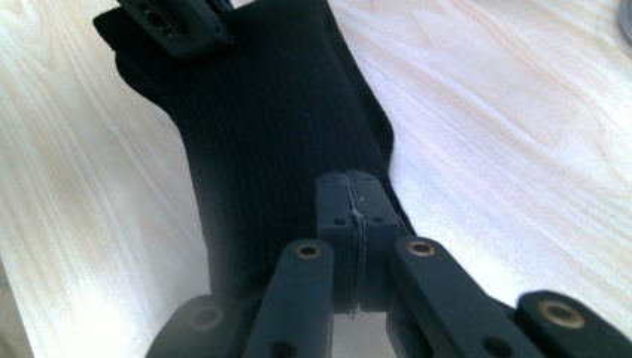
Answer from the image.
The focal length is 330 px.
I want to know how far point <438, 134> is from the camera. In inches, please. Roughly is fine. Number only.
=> 6
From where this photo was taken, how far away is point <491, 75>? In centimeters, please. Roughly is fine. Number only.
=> 15
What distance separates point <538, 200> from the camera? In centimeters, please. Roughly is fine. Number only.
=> 13
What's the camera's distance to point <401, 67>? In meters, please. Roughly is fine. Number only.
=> 0.16
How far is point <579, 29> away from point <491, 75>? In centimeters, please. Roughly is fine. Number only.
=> 5
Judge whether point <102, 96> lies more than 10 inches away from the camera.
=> No
